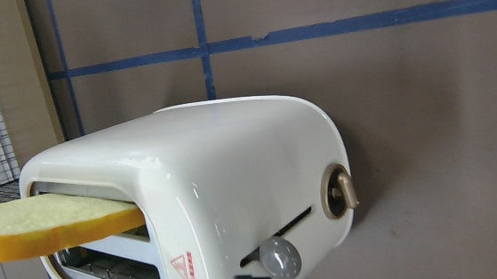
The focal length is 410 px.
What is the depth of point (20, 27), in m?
0.540
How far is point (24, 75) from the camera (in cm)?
57.2
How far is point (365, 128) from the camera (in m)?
0.306
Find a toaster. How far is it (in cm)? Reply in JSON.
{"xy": [239, 184], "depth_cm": 22.6}
